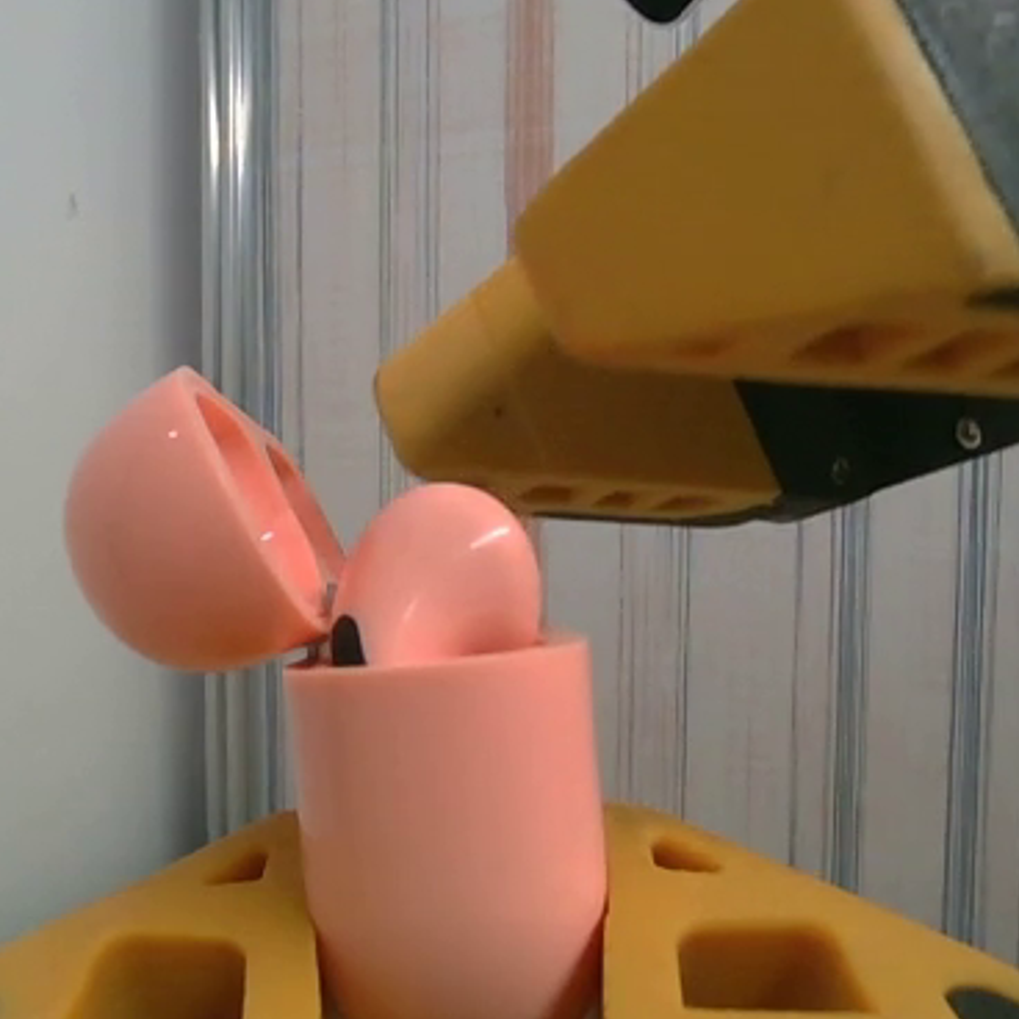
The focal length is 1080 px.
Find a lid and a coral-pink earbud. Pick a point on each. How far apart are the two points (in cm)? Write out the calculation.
Lid: at (203, 552), depth: about 7.2 cm
Coral-pink earbud: at (438, 585), depth: about 7.5 cm
Gap across the image: about 1.6 cm
Depth gap = 7.5 - 7.2 = 0.3 cm
Straight-line distance = sqrt(gap across the image^2 + depth gap^2) = sqrt(1.6^2 + 0.3^2) = 1.6 cm
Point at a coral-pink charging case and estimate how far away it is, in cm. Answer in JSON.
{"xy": [444, 773], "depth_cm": 6.9}
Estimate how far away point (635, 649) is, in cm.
76.3
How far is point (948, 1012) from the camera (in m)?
0.06
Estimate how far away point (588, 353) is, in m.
0.10
